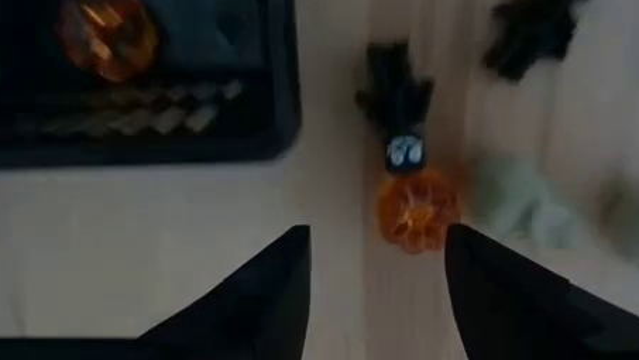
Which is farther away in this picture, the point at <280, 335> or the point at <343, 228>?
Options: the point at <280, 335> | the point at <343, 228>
the point at <343, 228>
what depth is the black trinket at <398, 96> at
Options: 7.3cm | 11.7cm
11.7cm
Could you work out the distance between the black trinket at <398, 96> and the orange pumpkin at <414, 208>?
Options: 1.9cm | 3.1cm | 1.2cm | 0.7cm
3.1cm
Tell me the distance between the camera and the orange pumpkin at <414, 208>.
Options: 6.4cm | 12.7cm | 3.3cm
12.7cm
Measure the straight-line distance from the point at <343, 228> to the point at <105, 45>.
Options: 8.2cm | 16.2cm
8.2cm
